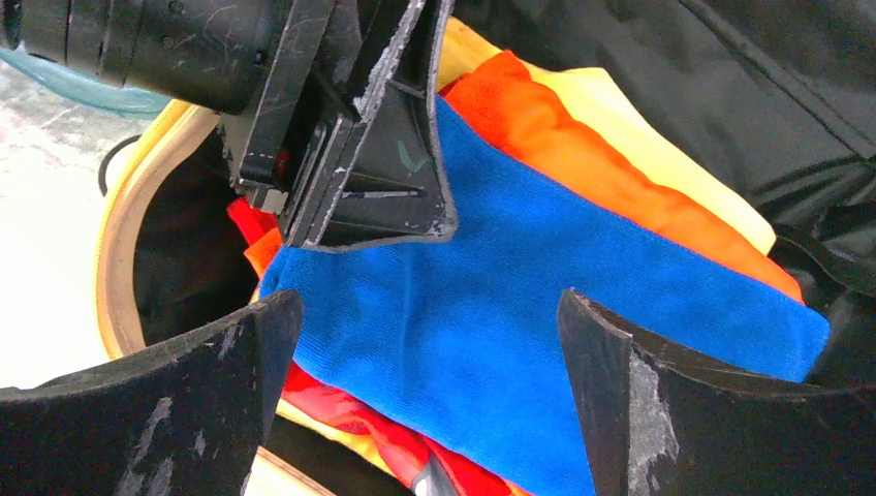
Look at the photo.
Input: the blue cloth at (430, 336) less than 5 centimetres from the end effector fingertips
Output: No.
